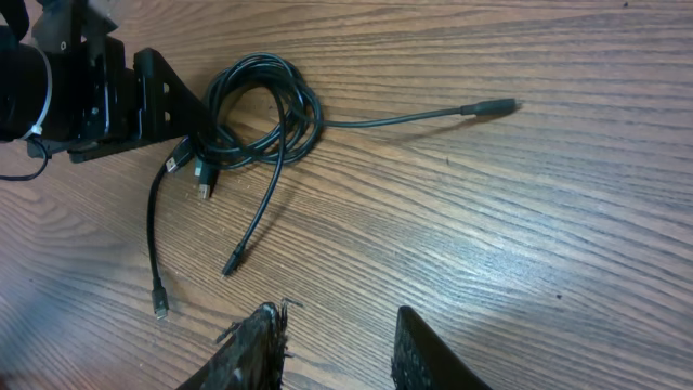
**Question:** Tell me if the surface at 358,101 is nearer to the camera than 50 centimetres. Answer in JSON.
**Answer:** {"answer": true}

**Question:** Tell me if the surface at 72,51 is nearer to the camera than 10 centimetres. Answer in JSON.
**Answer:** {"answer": false}

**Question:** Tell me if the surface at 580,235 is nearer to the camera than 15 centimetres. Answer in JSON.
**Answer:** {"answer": false}

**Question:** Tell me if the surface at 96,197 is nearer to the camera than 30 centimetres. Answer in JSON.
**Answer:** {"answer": false}

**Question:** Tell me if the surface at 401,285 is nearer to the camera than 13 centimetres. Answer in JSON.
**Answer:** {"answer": false}

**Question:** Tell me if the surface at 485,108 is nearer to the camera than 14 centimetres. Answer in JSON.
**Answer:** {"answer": false}

